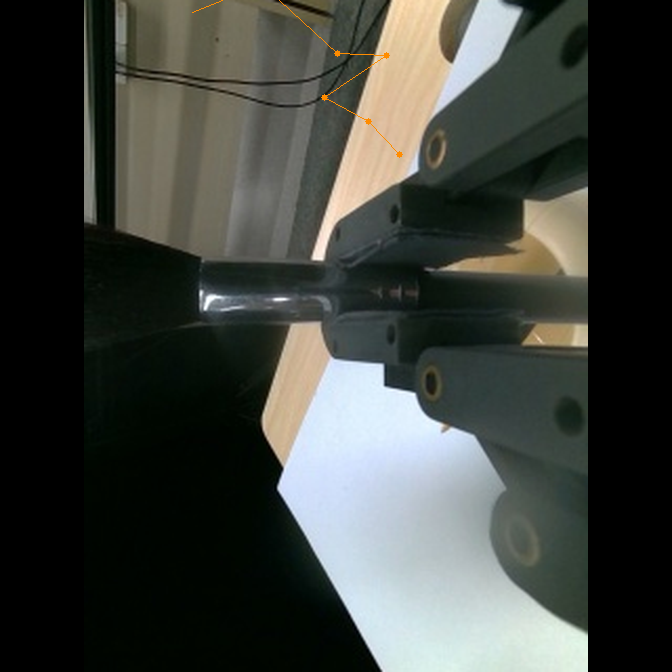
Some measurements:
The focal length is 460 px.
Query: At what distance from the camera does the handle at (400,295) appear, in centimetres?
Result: Roughly 8.9cm from the viewpoint.
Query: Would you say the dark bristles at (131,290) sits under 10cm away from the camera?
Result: Yes.
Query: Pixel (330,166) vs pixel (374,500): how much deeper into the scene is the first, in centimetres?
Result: Depth difference is 109.2cm.
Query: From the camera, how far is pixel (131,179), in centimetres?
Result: Approximately 129.8cm.
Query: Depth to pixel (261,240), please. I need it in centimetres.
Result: That's 172.4cm.
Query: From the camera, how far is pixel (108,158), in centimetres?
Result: The depth is 88.4cm.
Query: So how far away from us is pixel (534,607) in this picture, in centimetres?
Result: It's 31.8cm away.
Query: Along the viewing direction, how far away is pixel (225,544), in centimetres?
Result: Depth: 89.3cm.
